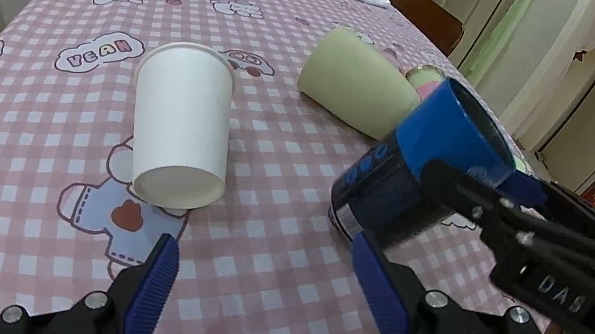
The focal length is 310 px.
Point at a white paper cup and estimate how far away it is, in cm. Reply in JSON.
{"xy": [180, 128], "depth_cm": 16.0}
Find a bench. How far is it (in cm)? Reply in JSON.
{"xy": [261, 298], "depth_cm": 16.5}
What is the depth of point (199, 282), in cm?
16.1
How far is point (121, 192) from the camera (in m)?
0.182
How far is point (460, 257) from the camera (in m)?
0.228
